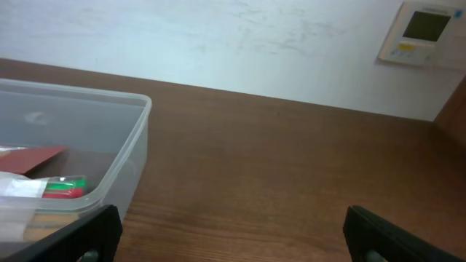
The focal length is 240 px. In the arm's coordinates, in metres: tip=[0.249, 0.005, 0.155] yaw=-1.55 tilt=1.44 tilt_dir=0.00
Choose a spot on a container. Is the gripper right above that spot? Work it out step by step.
Container: pixel (91, 120)
Going straight down, the gripper lands: below the image
Error right in the image ~ -0.182 m
Error up in the image ~ 0.223 m
Image right, in the arm's axes = (cos(yaw), sin(yaw)) = (cos(-1.55), sin(-1.55)) = (0.021, -1.000)
Image up, in the arm's axes = (-sin(yaw), cos(yaw)) = (1.000, 0.021)
Move = error right * image right + error up * image up = -0.182 * (0.021, -1.000) + 0.223 * (1.000, 0.021) = (0.219, 0.187) m
New position = tip + move = (0.249, 0.005) + (0.219, 0.187) = (0.468, 0.192) m
Distance to move = sqrt(0.219**2 + 0.187**2) = 0.288 m
Lined up (within 0.02 m)? 0.288 >= 0.02, so no
